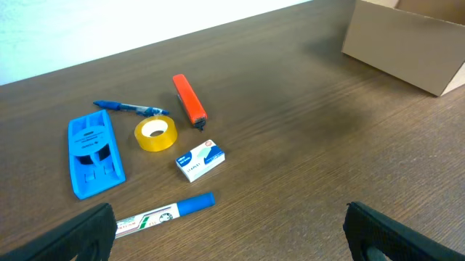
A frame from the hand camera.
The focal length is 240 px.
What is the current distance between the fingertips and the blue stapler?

26 cm

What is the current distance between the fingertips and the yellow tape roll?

26 cm

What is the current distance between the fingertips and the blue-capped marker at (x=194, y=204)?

16 cm

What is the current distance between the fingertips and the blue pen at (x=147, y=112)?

31 cm

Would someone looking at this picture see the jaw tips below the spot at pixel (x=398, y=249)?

no

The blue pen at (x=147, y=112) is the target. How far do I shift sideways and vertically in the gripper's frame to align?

13 cm left / 6 cm down

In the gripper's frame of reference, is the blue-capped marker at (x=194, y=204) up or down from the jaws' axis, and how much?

10 cm down

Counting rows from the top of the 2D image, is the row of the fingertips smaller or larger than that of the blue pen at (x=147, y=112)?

larger

